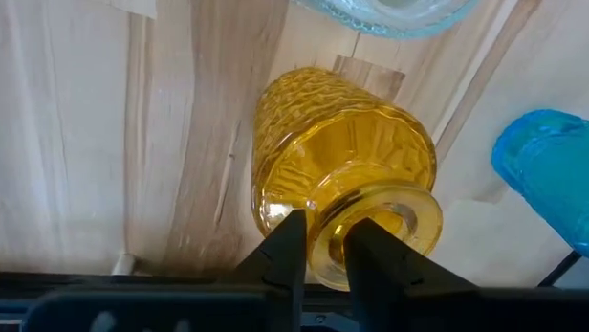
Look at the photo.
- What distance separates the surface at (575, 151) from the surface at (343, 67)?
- 13.7 centimeters
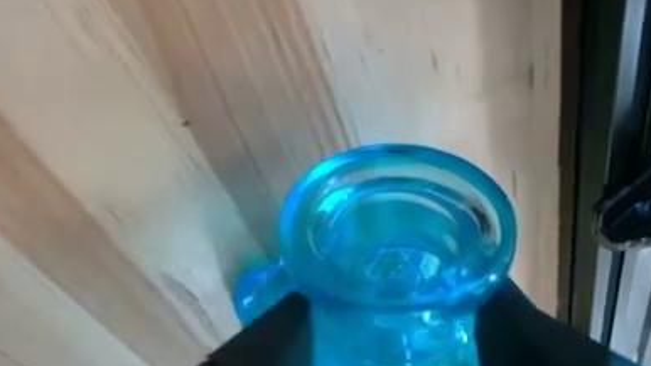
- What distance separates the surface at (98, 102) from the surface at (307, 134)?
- 4.6 centimeters
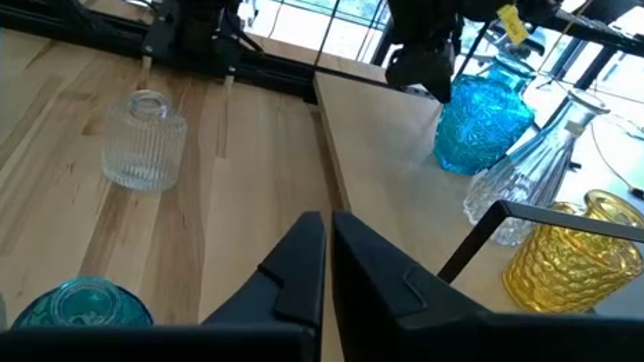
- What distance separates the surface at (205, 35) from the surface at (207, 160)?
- 19.5 centimeters
